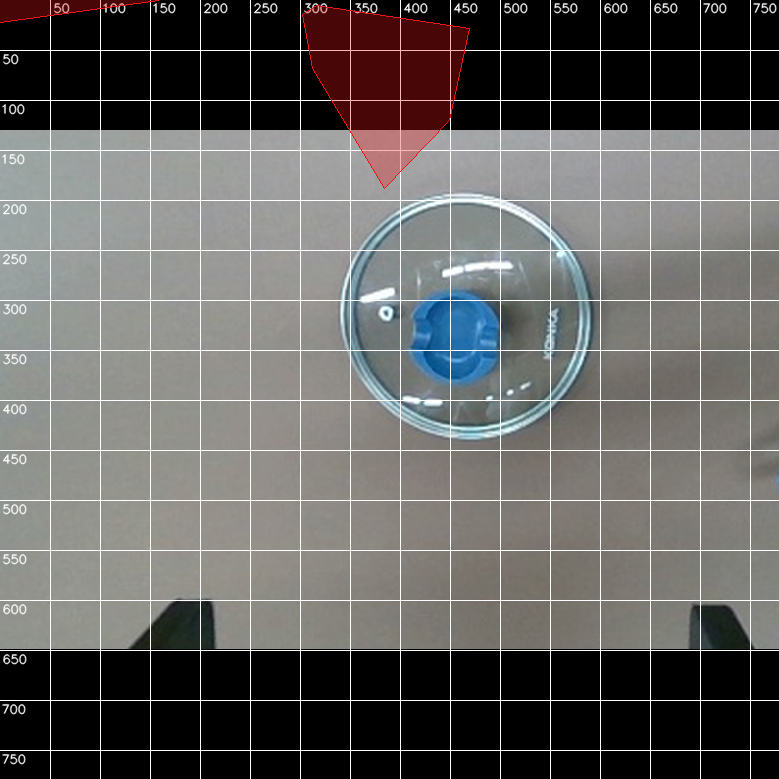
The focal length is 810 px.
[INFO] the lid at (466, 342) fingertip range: 34.7 cm
